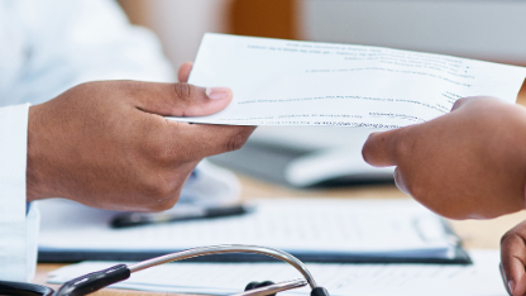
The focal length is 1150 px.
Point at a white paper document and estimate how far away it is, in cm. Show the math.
Position in the image: (339, 283)
Edge pixels: (51, 272), (506, 291)
Apparent size = sqrt((506 - 51)^2 + (291 - 272)^2) = 455 px
True size: about 28.1 cm
Depth = focal length * true size / apparent size = 1150 * 28.1 / 455 = 71.0 cm
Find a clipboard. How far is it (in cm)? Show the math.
Position in the image: (261, 229)
Edge pixels: (41, 233), (458, 237)
Apparent size = sqrt((458 - 41)^2 + (237 - 233)^2) = 417 px
True size: about 30.3 cm
Depth = focal length * true size / apparent size = 1150 * 30.3 / 417 = 83.6 cm
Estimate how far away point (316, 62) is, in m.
0.696
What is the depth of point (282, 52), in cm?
71.1
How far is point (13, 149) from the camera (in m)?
0.676
